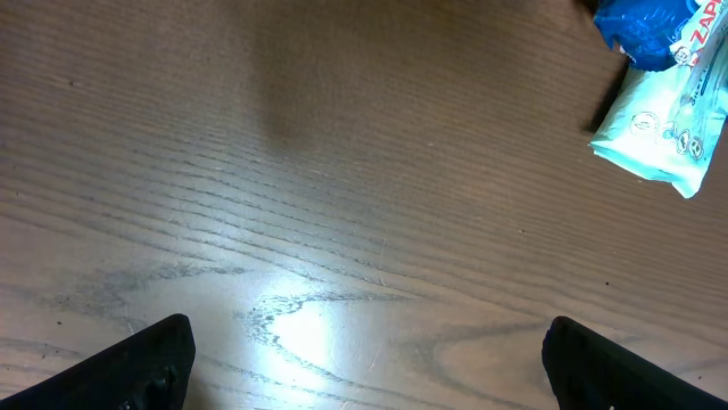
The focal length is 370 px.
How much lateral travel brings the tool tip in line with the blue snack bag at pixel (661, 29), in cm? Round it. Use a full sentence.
The side-to-side move that centers the gripper on the blue snack bag at pixel (661, 29) is 14 cm right.
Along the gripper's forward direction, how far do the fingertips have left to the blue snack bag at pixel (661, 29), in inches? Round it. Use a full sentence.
Along the tool axis, the blue snack bag at pixel (661, 29) sits beyond the tool tip by 5 in.
